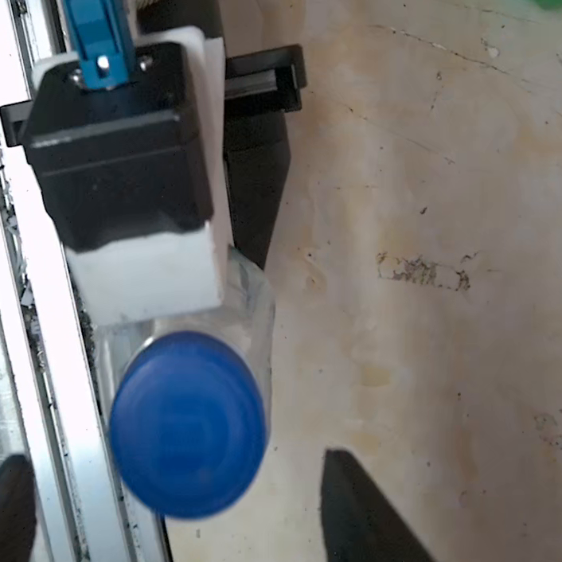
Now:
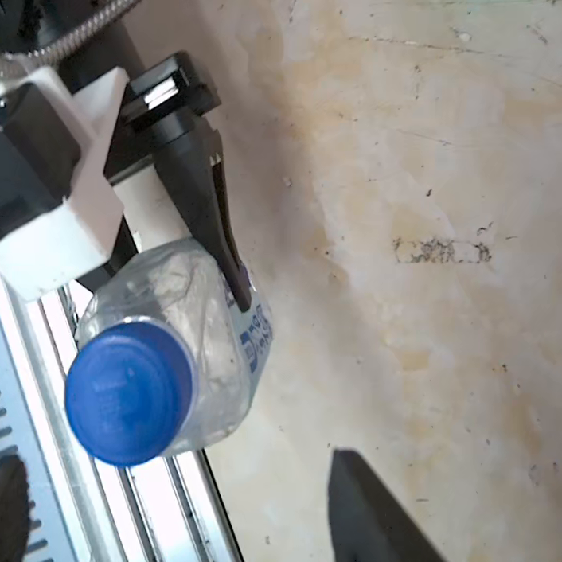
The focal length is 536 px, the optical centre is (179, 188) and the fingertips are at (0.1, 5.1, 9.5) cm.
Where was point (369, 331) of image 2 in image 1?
[337, 341]
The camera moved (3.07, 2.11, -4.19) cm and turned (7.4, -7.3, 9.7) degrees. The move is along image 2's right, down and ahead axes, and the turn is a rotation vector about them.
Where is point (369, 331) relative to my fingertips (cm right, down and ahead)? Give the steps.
Match in image 1: (337, 341)
Lens distortion: small
With the camera's turn undone = (337, 341) rotated by (-7.4, 7.3, -9.7) degrees = (456, 391)
Disparity in x = 456 − 369 = 87 px
Pixels from centre = 456 − 179 = 277 px
Depth = (focal length × move right − pixels from centre × move ahead) / disparity = (536 × 3.07 − 277 × (-4.19)) / 87 = (1645.52 − (-1160.63)) / 87 = 2806.15 / 87 = 32.3 cm
Right of the camera ≈ 11.5 cm
Down from the camera ≈ 8.1 cm
Offset = (right, down, depth) − fingertips = (11.5, 8.1, 32.3) − (0.1, 5.1, 9.5) = (11.4, 3.0, 22.8) cm
Between the fingers? no
